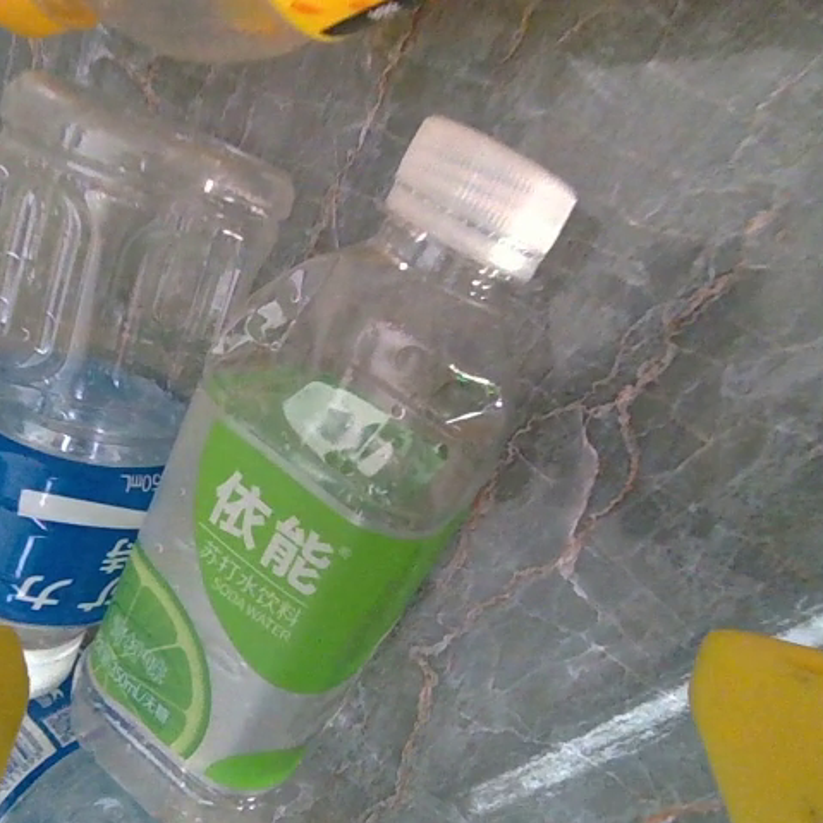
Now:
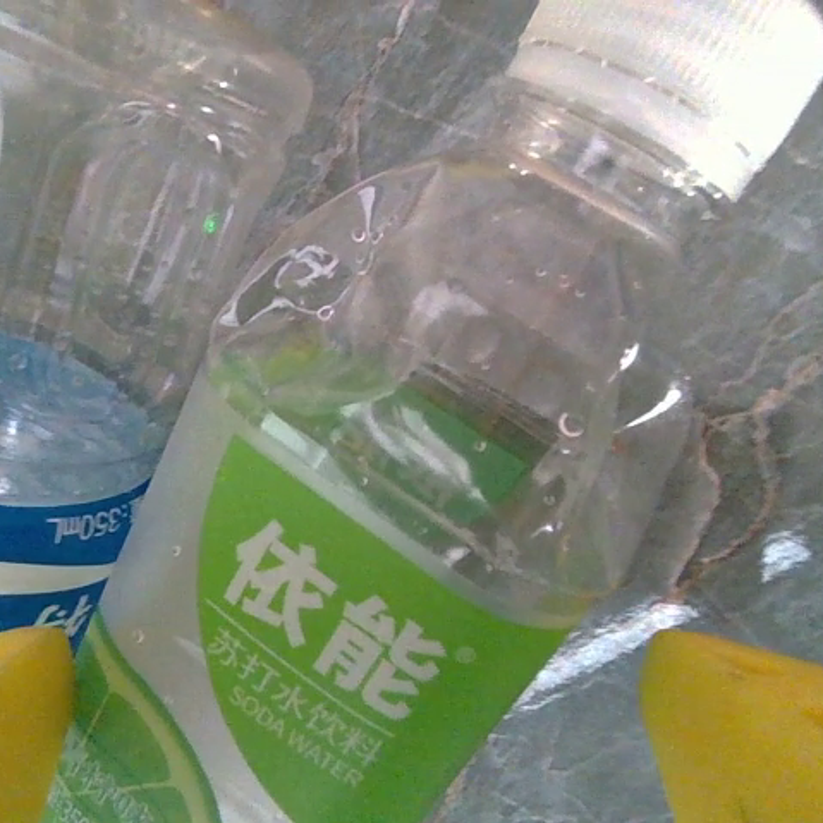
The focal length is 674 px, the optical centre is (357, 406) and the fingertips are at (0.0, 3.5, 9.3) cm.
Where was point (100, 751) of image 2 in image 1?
[135, 626]
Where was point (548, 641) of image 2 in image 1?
[398, 547]
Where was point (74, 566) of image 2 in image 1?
[138, 509]
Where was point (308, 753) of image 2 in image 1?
[258, 619]
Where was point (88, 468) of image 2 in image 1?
[147, 443]
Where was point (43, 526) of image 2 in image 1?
[119, 480]
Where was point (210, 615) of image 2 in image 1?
[201, 532]
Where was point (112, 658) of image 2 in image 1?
[143, 563]
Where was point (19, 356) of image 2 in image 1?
[106, 368]
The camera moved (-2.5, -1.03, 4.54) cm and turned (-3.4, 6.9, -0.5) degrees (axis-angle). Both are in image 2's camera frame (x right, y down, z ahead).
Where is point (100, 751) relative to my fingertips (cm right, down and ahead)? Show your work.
Match in image 1: (135, 626)
Lens distortion: small
Without the rotation = (135, 626) rotated by (3.4, -6.9, 0.5) degrees = (44, 590)
Disparity in y = 590 - 751 = -161 px
Pixels from centre = 590 - 406 = 184 px
Depth = (focal length · move down - pixels from centre · move ahead) / disparity = (674 · (-1.03) - 184 · 4.54) / (-161) = (-694.22 - 835.36) / (-161) = -1529.58 / (-161) = 9.5 cm
Right of the camera = (x - centre x) · depth / focal length = (100 - 357) · 9.5 / 674 = -3.6 cm
Down from the camera = (y - centre y) · depth / focal length = (751 - 406) · 9.5 / 674 = 4.9 cm
From the fingertips = (right, down, depth) - fingertips = (-3.6, 4.9, 9.5) - (0.0, 3.5, 9.3) = (-3.6, 1.4, 0.2) cm
Between the fingers? maybe
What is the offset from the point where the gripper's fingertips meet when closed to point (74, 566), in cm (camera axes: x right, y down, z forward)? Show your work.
Match in image 1: (138, 509)
Lens distortion: small
Without the rotation = (138, 509) rotated by (3.4, -6.9, 0.5) degrees = (45, 470)
Disparity in y = 470 - 566 = -96 px
Pixels from centre = 470 - 406 = 64 px
Depth = (focal length · move down - pixels from centre · move ahead) / disparity = (674 · (-1.03) - 64 · 4.54) / (-96) = (-694.22 - 290.56) / (-96) = -984.78 / (-96) = 10.3 cm
Right of the camera = (x - centre x) · depth / focal length = (74 - 357) · 10.3 / 674 = -4.3 cm
Down from the camera = (y - centre y) · depth / focal length = (566 - 406) · 10.3 / 674 = 2.4 cm
From the fingertips = (right, down, depth) - fingertips = (-4.3, 2.4, 10.3) - (0.0, 3.5, 9.3) = (-4.3, -1.1, 1.0) cm
Between the fingers? maybe
